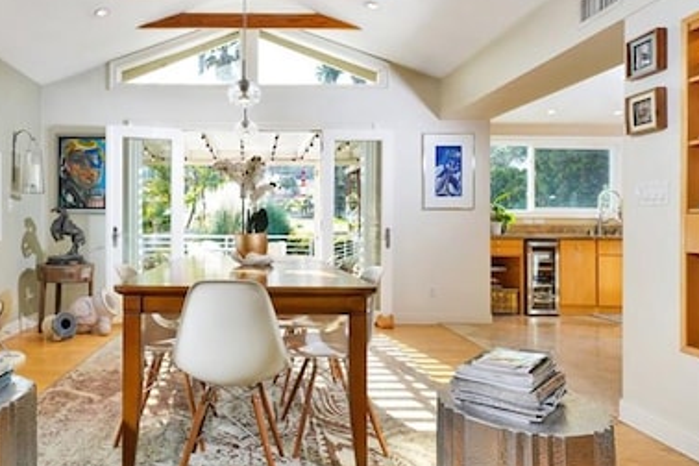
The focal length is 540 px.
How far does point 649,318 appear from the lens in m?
3.00

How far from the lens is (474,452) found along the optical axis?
5.08 ft

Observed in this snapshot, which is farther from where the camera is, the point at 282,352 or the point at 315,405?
the point at 315,405

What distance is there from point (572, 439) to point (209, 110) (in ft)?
16.0

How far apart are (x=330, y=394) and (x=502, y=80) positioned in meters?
2.91

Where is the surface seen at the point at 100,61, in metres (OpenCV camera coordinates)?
(-2.57, -1.77, 5.25)

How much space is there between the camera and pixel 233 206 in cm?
781

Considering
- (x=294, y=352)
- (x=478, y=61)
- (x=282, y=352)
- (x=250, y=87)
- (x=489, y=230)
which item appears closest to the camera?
(x=282, y=352)

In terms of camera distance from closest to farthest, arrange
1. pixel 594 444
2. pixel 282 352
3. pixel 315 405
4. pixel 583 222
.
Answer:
pixel 594 444 → pixel 282 352 → pixel 315 405 → pixel 583 222

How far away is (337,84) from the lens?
5848mm

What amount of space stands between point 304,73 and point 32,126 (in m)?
2.87

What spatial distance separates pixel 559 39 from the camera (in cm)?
385

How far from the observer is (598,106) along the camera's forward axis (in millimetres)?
6885

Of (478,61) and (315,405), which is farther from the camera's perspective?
(478,61)

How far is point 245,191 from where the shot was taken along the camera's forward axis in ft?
9.75

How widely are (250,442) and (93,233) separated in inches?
150

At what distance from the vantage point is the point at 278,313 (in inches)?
84.9

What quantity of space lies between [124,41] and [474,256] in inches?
165

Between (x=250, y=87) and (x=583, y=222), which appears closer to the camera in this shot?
(x=250, y=87)

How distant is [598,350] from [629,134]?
2.38 metres

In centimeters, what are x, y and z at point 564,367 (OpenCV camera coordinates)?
(149, 96, 423)

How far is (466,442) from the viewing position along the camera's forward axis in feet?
5.13

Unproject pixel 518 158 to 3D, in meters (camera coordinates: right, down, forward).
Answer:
(2.17, -1.00, 7.78)
